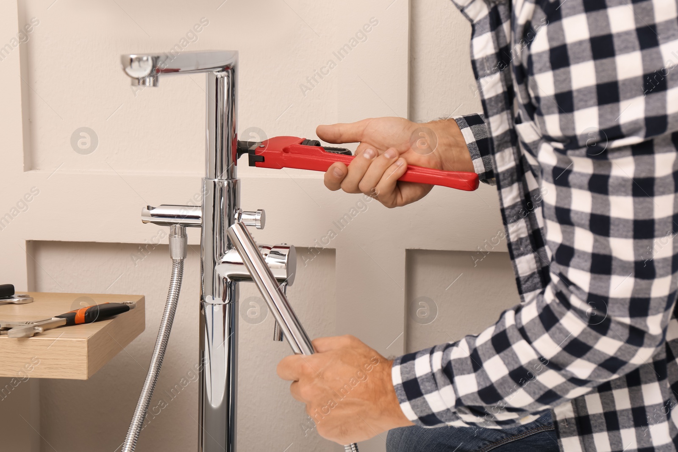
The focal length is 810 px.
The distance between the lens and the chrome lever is 94.0 cm.
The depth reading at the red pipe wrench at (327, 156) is 97.7 cm.
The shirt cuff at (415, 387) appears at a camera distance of 84.2 cm.
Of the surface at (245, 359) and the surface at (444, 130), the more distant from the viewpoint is the surface at (245, 359).
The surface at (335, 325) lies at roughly 134.9 cm from the camera.
